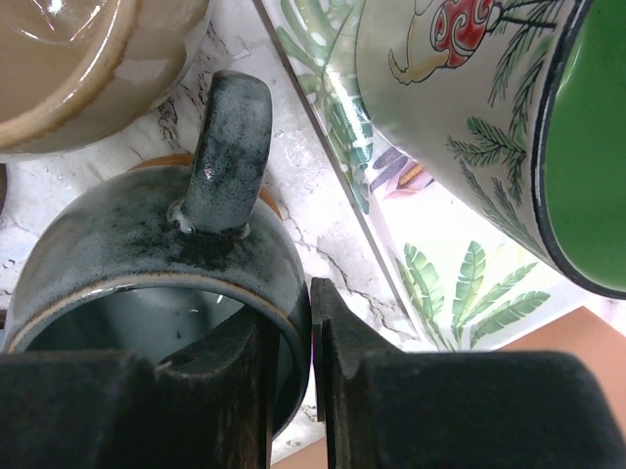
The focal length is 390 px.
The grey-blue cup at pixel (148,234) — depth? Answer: The grey-blue cup at pixel (148,234) is at a depth of 9.5 cm.
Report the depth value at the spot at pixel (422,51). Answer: The picture puts the spot at pixel (422,51) at a depth of 10.0 cm.
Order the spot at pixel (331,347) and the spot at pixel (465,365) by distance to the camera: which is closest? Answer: In the comparison between the spot at pixel (331,347) and the spot at pixel (465,365), the closer to the camera is the spot at pixel (465,365).
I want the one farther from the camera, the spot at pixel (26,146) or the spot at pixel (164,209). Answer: Comparing the spot at pixel (26,146) with the spot at pixel (164,209), the object at greater depth is the spot at pixel (164,209).
